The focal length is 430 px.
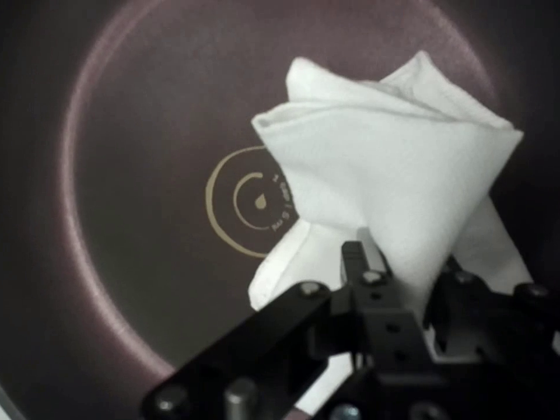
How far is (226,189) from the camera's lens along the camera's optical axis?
0.222m

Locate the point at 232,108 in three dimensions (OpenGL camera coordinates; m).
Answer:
(-0.023, 0.050, -0.214)

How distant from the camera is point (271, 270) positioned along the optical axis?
190 mm

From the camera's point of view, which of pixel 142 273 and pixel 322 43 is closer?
pixel 322 43

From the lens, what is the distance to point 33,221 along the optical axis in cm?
25.0

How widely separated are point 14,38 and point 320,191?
0.558ft

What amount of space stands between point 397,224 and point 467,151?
0.105 feet

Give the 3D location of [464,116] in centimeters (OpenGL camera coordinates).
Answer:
(6.5, 3.3, -14.7)

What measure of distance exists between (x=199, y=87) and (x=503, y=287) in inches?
6.52

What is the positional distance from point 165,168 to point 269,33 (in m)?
0.088

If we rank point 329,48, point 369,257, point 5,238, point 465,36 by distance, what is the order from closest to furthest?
point 369,257 < point 465,36 < point 329,48 < point 5,238

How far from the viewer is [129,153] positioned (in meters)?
0.237

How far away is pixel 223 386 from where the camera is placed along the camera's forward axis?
0.089 meters

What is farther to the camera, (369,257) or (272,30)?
(272,30)

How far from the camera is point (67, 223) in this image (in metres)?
0.256

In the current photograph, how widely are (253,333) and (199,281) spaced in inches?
5.46

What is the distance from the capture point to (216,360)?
3.77 inches

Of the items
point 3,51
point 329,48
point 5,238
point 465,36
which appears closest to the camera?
point 465,36

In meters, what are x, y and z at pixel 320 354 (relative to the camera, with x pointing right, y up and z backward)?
(0.012, -0.042, -0.123)

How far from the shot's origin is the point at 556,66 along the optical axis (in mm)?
148

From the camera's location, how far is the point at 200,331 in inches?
9.53

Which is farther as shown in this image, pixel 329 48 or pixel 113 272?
pixel 113 272

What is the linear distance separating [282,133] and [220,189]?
0.229 ft
